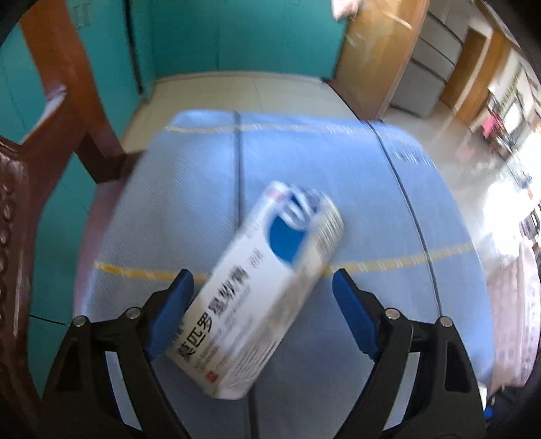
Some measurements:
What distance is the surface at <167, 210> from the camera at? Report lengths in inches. 5.5
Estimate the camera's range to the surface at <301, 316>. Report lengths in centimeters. 11.3
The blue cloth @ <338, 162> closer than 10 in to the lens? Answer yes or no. Yes
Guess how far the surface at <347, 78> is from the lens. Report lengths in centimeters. 108.3
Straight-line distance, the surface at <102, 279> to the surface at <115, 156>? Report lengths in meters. 0.110
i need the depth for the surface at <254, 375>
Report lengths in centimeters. 9.0
